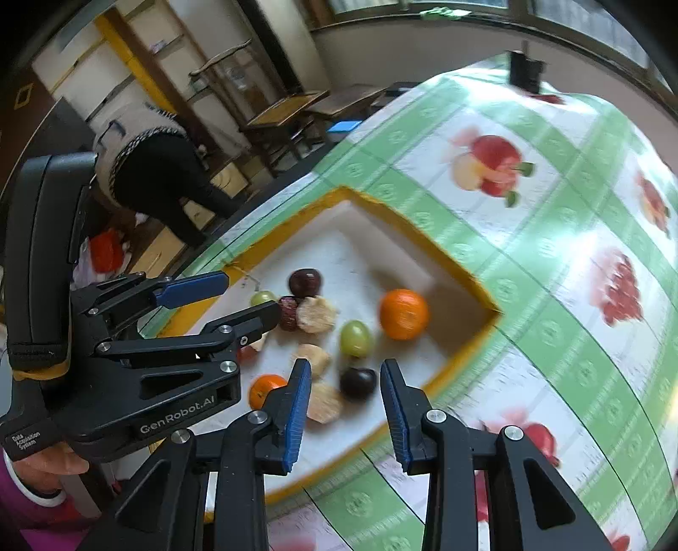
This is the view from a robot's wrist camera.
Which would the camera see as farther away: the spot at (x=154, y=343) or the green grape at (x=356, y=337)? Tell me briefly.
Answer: Probably the green grape at (x=356, y=337).
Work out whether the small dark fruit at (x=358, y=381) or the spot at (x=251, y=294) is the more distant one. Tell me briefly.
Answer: My answer is the spot at (x=251, y=294).
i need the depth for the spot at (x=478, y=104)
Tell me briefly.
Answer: The spot at (x=478, y=104) sits about 219 millimetres away.
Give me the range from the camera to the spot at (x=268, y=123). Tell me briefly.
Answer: I'd say 1110 millimetres.
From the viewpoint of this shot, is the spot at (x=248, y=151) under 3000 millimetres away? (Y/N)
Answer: Y
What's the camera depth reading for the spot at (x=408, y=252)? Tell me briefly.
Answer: That's 218 millimetres.
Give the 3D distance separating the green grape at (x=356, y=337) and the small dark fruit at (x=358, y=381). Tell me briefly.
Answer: My estimate is 32 millimetres.
